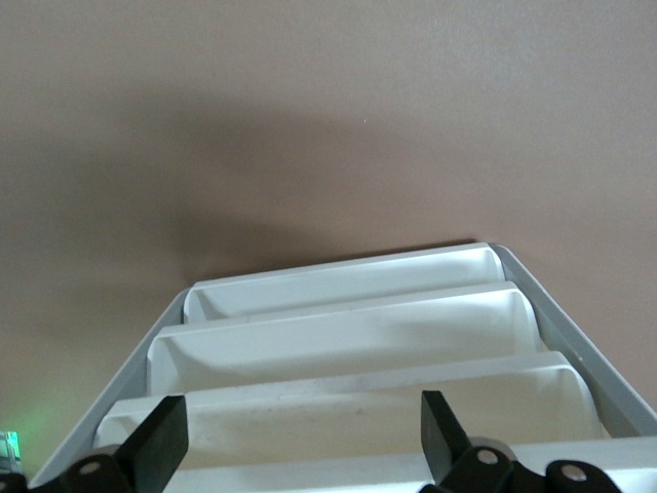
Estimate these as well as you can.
depth reading for the point at column 346, row 311: 0.269 m
the stepped white drawer lips located at column 350, row 344 vs the point at column 118, row 366 farther: the point at column 118, row 366
the point at column 604, row 165 depth estimate: 0.304 m
far object the point at column 159, row 370 vs the point at column 44, row 447: the point at column 44, row 447
depth of the point at column 632, row 426: 0.163 m
distance from camera to the point at column 249, row 319: 0.280 m
the point at column 346, row 311 distance from the stepped white drawer lips located at column 350, row 344: 0.026 m
